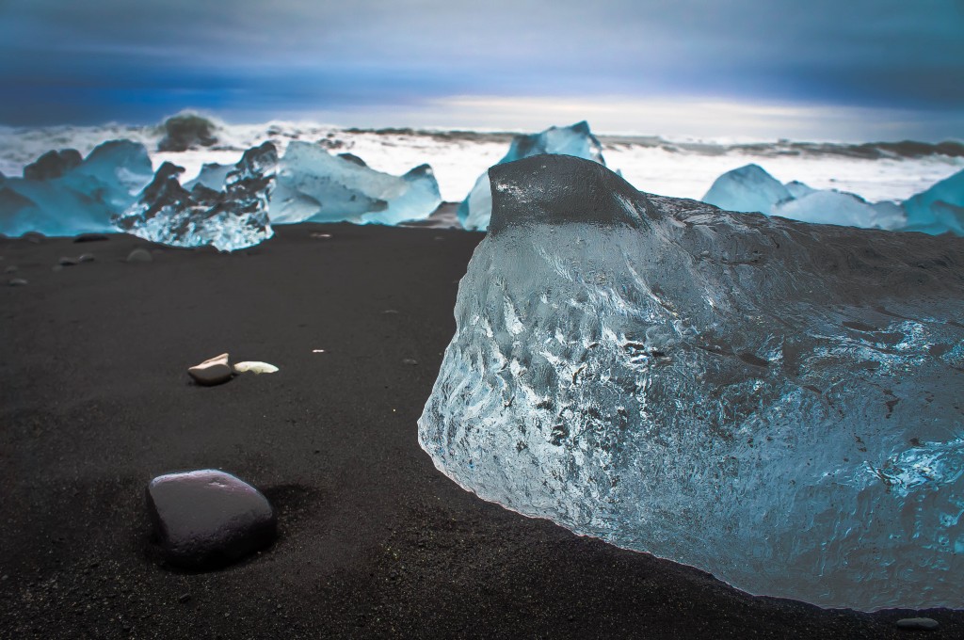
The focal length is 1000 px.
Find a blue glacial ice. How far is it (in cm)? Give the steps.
Position in the image: (799, 201)
Opposite edges: (713, 186), (906, 218)
Size in pixels = sqrt((906 - 713)^2 + (218 - 186)^2) = 196 px
Actual size ≈ 86.8 cm
Distance = focal length * actual size / size in pixels = 1000 * 86.8 / 196 = 442.9 cm
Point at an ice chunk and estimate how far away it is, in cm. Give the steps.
Position in the image: (348, 191)
Opposite edges: (279, 184), (441, 199)
Size in pixels = sqrt((441 - 279)^2 + (199 - 184)^2) = 163 px
Actual size ≈ 76.0 cm
Distance = focal length * actual size / size in pixels = 1000 * 76.0 / 163 = 466.3 cm
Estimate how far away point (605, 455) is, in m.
2.17
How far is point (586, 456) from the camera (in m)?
2.18
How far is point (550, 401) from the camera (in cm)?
220.3
